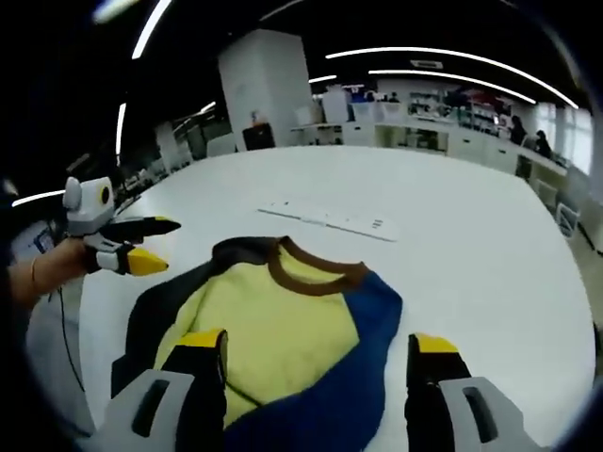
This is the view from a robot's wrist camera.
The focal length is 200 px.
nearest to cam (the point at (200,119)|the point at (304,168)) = point at (304,168)
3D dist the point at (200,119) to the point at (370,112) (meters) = 4.653
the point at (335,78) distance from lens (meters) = 3.983
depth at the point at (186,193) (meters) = 0.700
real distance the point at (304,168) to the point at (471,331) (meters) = 0.614
